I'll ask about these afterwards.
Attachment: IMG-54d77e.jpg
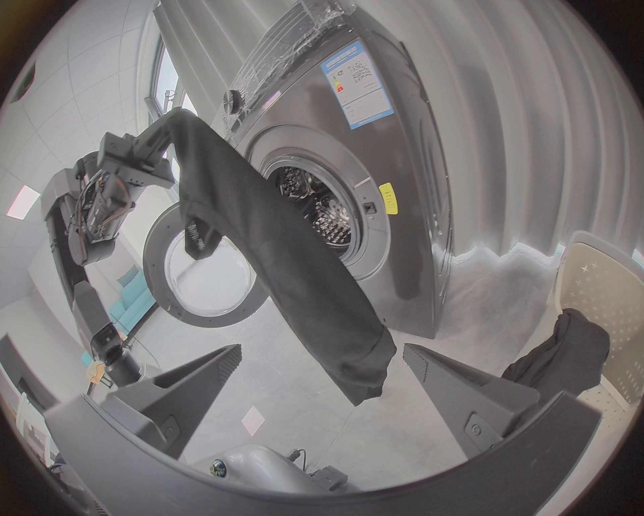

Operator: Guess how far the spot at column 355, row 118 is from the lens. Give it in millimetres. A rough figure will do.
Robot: 203
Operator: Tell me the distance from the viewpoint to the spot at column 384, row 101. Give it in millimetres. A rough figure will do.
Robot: 166
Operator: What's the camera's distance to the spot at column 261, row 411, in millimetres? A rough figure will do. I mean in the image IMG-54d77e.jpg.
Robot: 505
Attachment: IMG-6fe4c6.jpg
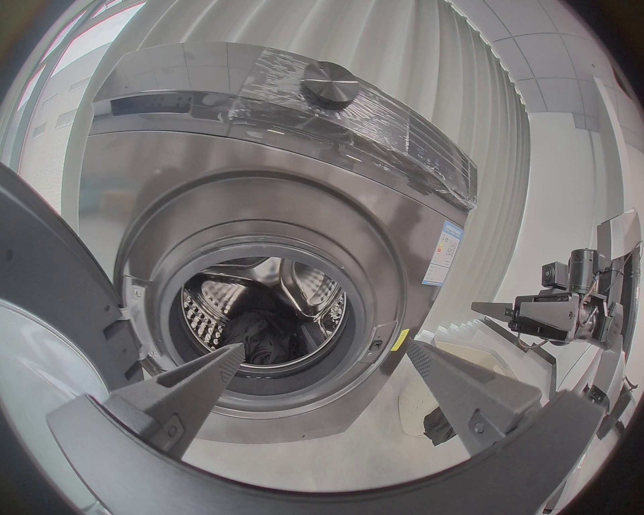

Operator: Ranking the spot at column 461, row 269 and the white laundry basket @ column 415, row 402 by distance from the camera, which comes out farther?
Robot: spot at column 461, row 269
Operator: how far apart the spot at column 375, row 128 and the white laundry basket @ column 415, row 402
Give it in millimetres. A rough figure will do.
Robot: 799
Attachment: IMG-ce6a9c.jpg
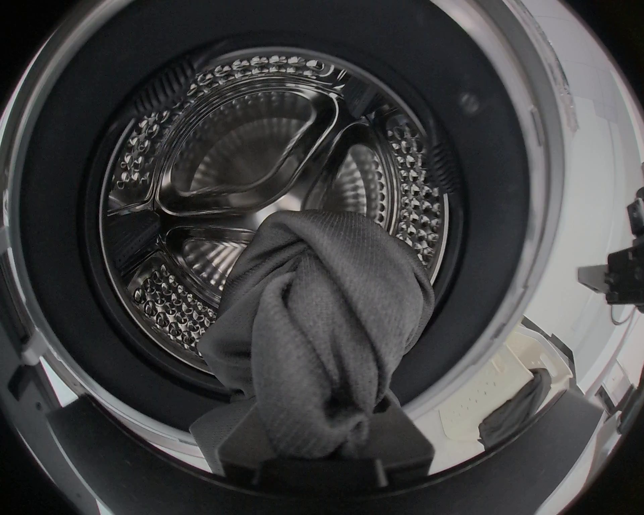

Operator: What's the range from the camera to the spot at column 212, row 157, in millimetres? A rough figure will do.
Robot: 265
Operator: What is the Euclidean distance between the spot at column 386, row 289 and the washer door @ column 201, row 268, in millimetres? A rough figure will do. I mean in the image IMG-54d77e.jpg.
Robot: 544
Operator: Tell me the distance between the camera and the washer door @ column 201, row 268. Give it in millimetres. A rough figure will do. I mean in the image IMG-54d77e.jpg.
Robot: 475
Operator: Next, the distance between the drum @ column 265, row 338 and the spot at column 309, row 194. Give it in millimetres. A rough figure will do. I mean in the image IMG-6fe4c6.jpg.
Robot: 418
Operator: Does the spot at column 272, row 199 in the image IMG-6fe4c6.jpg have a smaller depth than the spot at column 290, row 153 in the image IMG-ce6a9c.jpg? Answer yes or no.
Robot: yes
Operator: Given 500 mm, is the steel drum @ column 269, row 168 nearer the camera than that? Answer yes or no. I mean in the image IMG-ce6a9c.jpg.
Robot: yes
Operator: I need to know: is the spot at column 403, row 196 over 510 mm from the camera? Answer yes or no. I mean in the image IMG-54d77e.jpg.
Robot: no
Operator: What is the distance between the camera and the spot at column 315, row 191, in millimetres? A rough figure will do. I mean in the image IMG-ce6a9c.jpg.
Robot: 301
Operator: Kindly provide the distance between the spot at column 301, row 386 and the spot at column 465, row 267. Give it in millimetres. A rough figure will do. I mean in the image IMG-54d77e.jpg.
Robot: 800
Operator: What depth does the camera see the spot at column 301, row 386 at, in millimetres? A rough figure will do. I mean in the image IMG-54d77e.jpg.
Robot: 544
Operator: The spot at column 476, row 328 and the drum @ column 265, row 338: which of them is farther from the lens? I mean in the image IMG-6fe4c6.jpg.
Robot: spot at column 476, row 328
